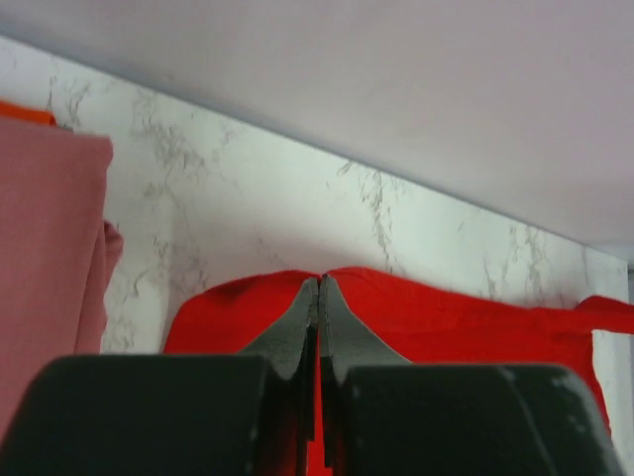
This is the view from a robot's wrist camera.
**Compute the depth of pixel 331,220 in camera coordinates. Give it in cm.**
I'd estimate 28.2 cm.

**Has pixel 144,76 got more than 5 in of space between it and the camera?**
yes

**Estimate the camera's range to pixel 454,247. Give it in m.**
Roughly 0.370 m.

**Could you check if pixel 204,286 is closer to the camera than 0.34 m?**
yes

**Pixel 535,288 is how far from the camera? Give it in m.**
Approximately 0.463 m.

